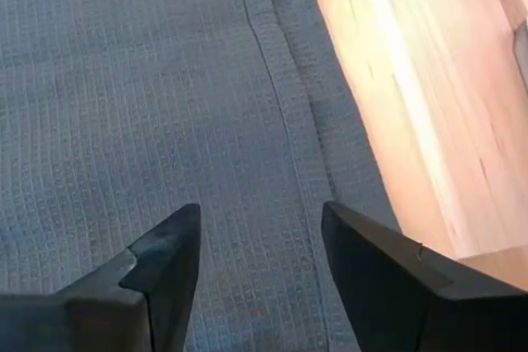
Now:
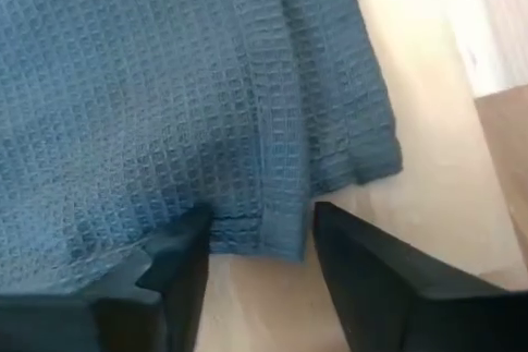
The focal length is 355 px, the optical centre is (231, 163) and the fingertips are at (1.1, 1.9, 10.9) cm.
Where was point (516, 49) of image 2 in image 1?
[480, 226]
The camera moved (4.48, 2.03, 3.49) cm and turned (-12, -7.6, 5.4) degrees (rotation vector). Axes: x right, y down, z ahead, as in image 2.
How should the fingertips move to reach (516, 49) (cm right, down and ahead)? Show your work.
Match in image 1: (480, 226)
Lens distortion: small
With the camera's turn undone = (480, 226) rotated by (12, 7.6, -5.4) degrees = (557, 125)
Parallax in y = 125 - 49 = 76 px
Pixels from centre = 125 - 163 = -38 px
Depth = (focal length · move down - pixels from centre · move ahead) / parallax = (355 · 2.03 - (-38) · 3.49) / 76 = (720.65 - (-132.62)) / 76 = 853.27 / 76 = 11.2 cm
Right of the camera = (x - centre x) · depth / focal length = (516 - 231) · 11.2 / 355 = 9.0 cm
Down from the camera = (y - centre y) · depth / focal length = (49 - 163) · 11.2 / 355 = -3.6 cm
From the fingertips = (right, down, depth) - fingertips = (9.0, -3.6, 11.2) - (1.1, 1.9, 10.9) = (7.9, -5.5, 0.3) cm
Between the fingers? no
